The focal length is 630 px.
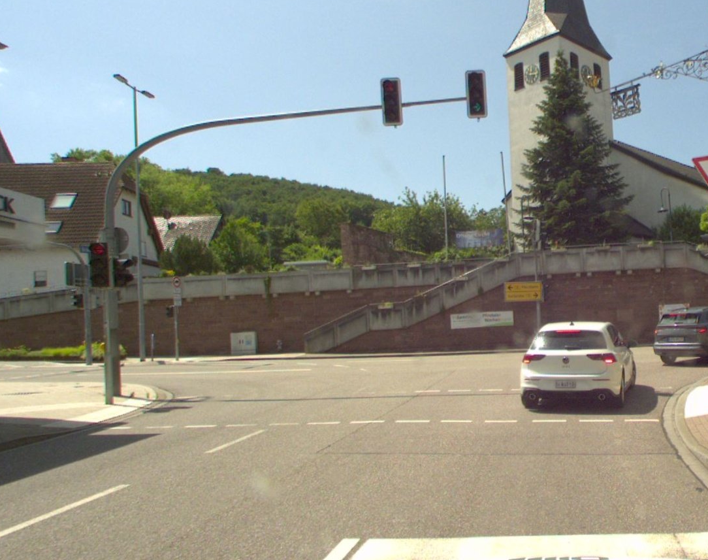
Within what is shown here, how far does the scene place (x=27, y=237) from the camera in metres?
13.4

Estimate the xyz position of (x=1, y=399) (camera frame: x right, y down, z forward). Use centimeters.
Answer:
(-721, 264, 1666)

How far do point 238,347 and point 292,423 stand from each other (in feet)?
103

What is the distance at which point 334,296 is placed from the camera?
4032 cm

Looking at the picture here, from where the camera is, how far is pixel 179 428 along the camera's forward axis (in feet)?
36.2

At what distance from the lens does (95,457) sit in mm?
9147

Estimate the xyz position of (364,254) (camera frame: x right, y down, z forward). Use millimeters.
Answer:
(1141, -1709, 45622)

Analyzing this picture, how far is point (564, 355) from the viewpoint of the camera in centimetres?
966

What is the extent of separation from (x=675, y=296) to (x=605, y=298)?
3.87m

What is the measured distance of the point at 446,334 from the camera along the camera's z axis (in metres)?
35.3

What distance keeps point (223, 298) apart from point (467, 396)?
1215 inches

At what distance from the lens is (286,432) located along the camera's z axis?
962 centimetres

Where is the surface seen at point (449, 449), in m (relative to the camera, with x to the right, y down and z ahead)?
(1.13, 1.96, 7.38)

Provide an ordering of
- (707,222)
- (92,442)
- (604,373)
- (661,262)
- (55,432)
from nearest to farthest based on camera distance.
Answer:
(604,373) → (92,442) → (55,432) → (661,262) → (707,222)

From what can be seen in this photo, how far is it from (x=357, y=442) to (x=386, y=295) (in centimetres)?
3101

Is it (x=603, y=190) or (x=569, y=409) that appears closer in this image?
(x=569, y=409)

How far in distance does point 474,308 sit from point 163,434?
1028 inches

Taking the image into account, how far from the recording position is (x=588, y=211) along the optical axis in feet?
126

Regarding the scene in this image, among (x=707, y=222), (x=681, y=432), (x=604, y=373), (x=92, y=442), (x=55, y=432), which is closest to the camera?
(x=681, y=432)

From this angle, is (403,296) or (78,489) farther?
(403,296)

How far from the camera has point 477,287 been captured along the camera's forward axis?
34783 mm

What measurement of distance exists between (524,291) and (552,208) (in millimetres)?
8119
